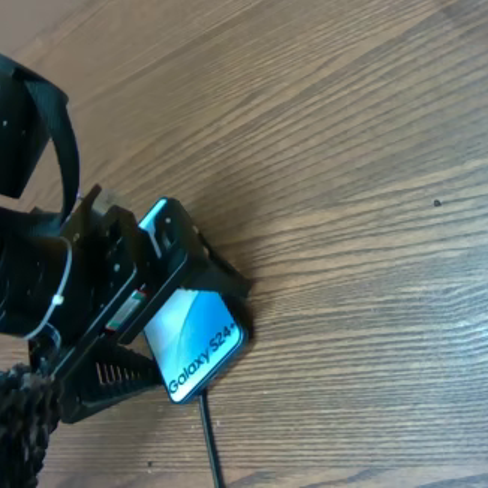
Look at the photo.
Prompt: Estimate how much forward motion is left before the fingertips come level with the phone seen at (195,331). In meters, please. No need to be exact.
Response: I'd say 0.21 meters.

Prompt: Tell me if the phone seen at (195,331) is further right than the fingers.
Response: No

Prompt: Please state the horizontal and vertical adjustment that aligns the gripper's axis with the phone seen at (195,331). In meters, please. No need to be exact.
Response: It's 0.07 meters left and 0.14 meters down.

